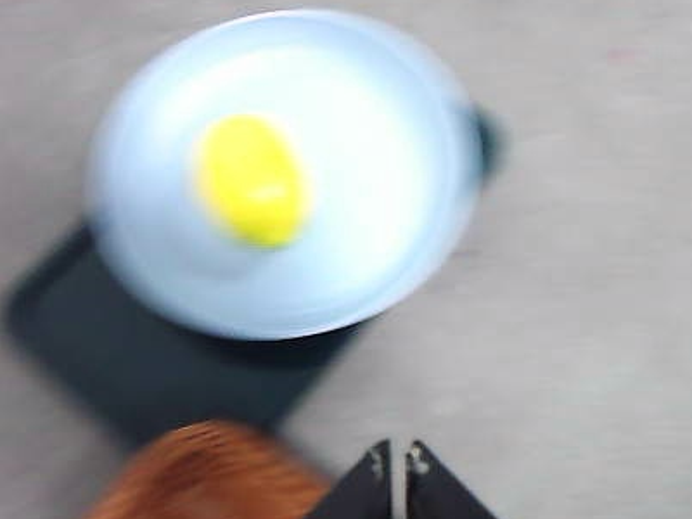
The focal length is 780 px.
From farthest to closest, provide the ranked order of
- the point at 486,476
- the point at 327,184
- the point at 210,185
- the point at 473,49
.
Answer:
the point at 473,49, the point at 327,184, the point at 210,185, the point at 486,476

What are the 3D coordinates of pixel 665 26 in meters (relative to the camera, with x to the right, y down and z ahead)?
(0.193, -0.141, 0.476)

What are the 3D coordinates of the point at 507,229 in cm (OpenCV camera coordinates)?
(9.0, -1.7, 43.4)

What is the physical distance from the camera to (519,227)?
1.422 ft

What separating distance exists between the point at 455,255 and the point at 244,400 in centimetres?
13.9

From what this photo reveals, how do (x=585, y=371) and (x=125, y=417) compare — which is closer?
(x=585, y=371)

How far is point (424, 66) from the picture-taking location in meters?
0.464

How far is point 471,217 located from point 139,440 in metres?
0.216

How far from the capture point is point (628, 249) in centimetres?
41.8

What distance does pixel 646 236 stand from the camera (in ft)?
1.379

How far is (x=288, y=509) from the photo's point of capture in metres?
0.342

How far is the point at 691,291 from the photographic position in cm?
40.3

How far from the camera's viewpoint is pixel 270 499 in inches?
13.61

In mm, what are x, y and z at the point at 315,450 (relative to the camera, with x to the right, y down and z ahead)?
(-16, 98, 399)

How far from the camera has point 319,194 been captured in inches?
18.02

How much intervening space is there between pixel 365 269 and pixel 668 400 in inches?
6.75

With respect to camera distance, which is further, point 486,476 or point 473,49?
point 473,49

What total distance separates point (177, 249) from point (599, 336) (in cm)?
23.6

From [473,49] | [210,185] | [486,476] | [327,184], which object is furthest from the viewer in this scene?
[473,49]

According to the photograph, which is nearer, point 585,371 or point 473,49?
point 585,371

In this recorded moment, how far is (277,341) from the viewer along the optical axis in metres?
0.425

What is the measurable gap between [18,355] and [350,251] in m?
0.193

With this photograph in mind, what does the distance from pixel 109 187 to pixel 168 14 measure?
0.145m
